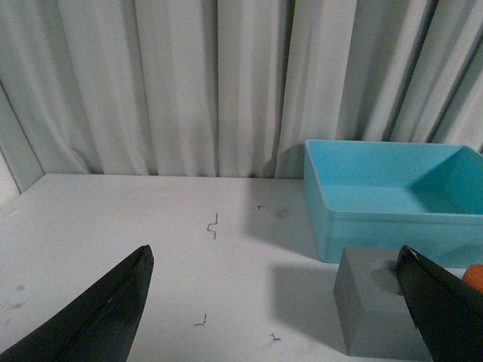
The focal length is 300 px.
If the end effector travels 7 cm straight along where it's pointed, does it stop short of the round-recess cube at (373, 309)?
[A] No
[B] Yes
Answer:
[B]
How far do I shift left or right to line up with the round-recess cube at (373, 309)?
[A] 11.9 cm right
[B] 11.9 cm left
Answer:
[A]
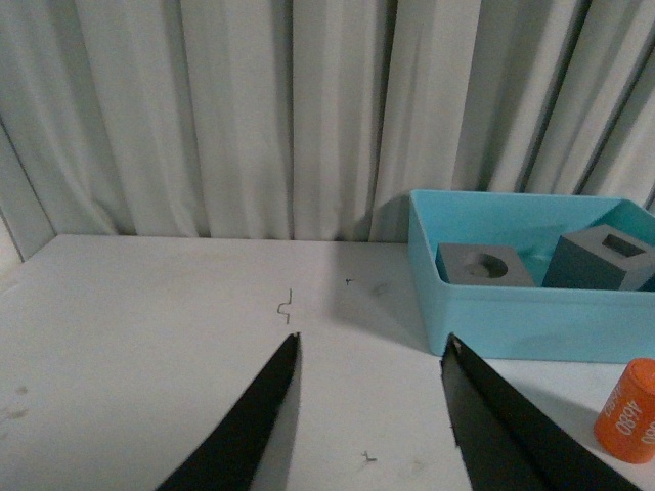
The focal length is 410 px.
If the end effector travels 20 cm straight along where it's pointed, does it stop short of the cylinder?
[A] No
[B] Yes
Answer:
[A]
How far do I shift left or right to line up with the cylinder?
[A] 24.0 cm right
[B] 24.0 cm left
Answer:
[A]
